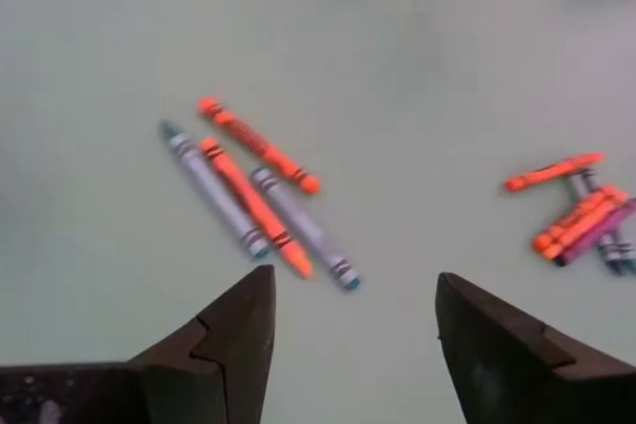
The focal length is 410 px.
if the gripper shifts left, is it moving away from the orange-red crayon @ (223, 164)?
No.

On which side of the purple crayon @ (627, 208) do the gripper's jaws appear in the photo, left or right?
Left.

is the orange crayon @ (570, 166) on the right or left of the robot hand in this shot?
Right.

